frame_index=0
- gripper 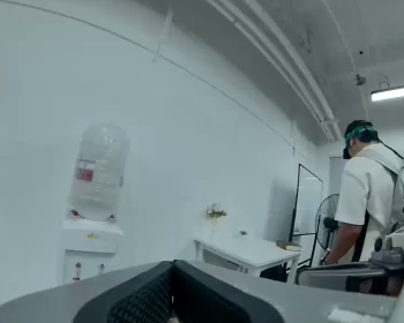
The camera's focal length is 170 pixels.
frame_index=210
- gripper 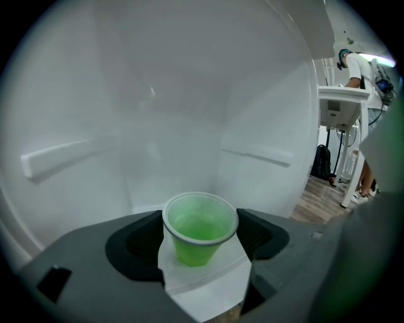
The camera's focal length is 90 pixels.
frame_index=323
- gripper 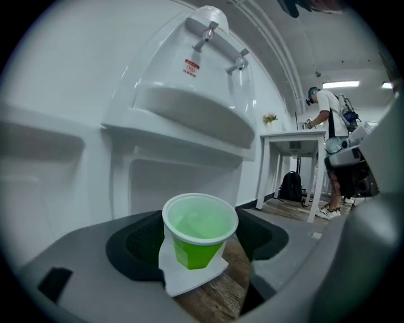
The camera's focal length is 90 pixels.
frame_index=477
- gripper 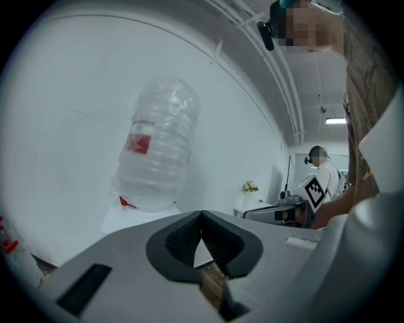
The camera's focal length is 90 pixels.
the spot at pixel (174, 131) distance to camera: 11 inches
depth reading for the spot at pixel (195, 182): 26 inches
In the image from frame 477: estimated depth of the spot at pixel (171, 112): 11 inches
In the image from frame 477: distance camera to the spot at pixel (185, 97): 11 inches
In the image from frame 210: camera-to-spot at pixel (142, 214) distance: 3 inches
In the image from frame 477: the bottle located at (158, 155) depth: 11 inches
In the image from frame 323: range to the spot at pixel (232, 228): 3 inches
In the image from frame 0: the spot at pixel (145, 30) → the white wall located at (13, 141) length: 53 inches
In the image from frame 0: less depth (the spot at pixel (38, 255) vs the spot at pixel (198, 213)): the spot at pixel (38, 255)
